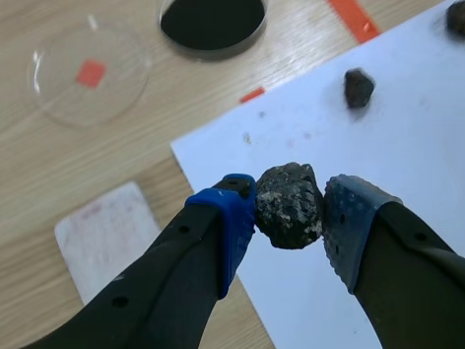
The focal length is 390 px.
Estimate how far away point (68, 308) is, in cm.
25.0
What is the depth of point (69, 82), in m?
0.29
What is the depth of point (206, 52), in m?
0.29
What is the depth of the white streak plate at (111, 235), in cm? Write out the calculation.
Real size ≈ 6.1 cm
Opposite edges: (66, 264), (154, 216)
Size in the image = sqrt((154 - 66)^2 + (264 - 216)^2) = 100 px
Distance = focal length * real size / size in the image = 390 * 6.1 / 100 = 23.8 cm
